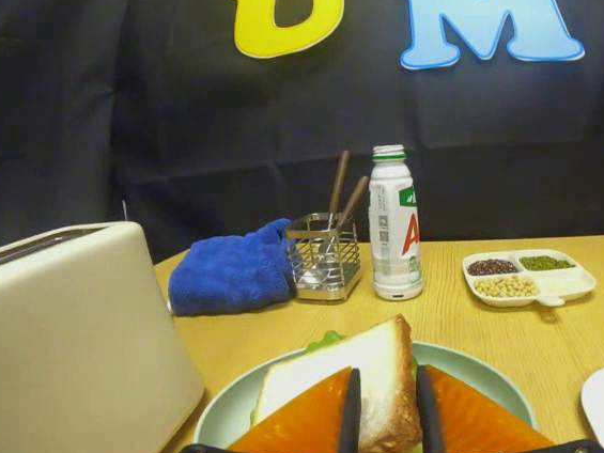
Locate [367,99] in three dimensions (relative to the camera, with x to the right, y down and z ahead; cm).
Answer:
(11.0, -27.1, 60.4)

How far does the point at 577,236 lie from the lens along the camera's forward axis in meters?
0.493

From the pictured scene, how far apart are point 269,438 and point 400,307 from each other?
12.50 inches

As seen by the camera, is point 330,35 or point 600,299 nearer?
point 600,299

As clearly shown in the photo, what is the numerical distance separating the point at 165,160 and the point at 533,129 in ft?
2.724

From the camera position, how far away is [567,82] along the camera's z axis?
435 mm

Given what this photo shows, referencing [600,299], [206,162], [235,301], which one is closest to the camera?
[600,299]

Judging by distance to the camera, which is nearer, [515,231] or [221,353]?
[221,353]

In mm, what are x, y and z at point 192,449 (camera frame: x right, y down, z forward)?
(-34, 65, 71)

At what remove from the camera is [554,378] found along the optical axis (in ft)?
0.629

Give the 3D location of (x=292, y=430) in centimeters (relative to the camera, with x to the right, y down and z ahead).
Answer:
(-0.7, 7.1, 9.1)

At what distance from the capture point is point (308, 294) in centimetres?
42.5

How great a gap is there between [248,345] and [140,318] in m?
0.171

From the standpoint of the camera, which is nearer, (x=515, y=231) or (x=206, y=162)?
(x=515, y=231)

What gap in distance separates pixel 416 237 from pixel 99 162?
3.085ft

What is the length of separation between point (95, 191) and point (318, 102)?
71.1cm

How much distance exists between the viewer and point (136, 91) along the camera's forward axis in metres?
0.852

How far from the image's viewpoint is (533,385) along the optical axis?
0.636 ft

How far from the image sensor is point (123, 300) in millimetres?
185

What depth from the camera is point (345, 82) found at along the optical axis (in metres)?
0.614

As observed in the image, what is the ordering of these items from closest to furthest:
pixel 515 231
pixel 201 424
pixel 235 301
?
pixel 201 424, pixel 235 301, pixel 515 231

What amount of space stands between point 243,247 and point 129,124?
27.42 inches

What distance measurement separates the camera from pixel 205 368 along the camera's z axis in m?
0.305
